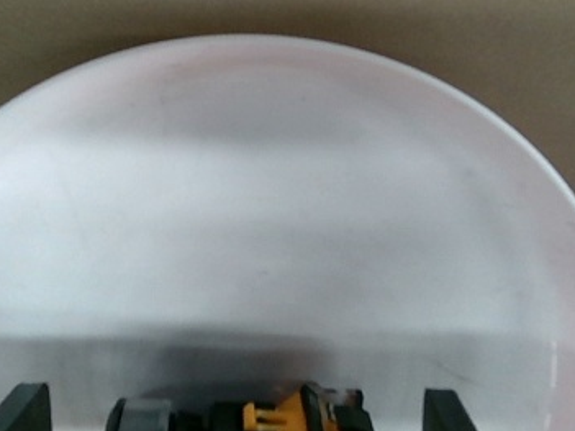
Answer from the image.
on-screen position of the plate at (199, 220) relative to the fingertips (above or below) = above
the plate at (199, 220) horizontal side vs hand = left
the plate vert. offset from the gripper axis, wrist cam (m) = 0.048 up
